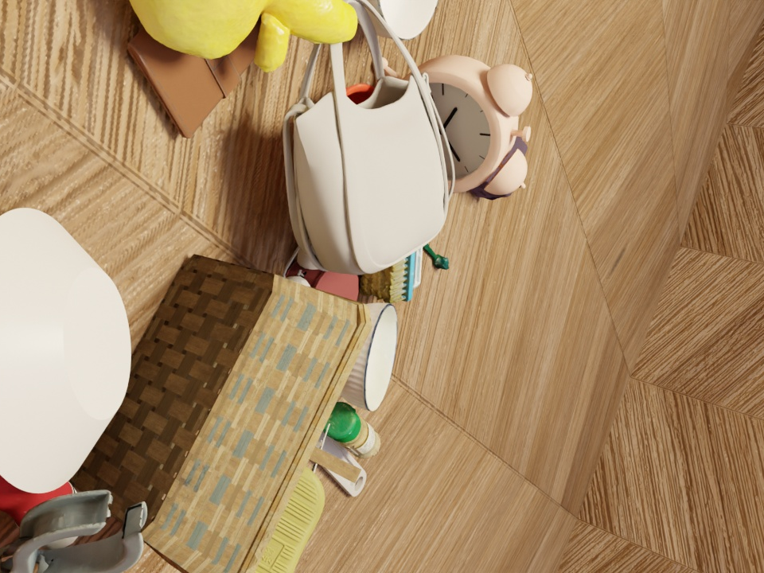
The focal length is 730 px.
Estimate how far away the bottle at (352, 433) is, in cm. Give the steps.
Opposite edges: (330, 415), (379, 448)
Physical span ≈ 6.8 cm
Span in pixels = √((379 − 330)² + (448 − 415)²) = 59 px
Distance = focal length × physical span ÷ span in pixels = 730 × 6.8 ÷ 59 = 84.1 cm
